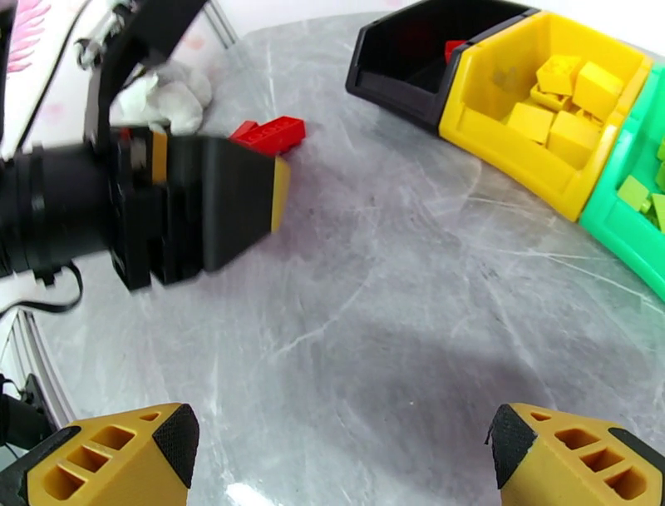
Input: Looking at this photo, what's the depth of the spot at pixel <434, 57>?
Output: 332mm
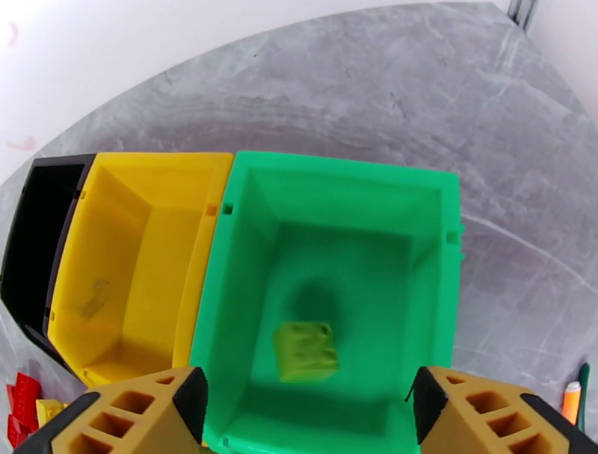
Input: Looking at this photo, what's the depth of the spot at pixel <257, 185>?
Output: 178mm
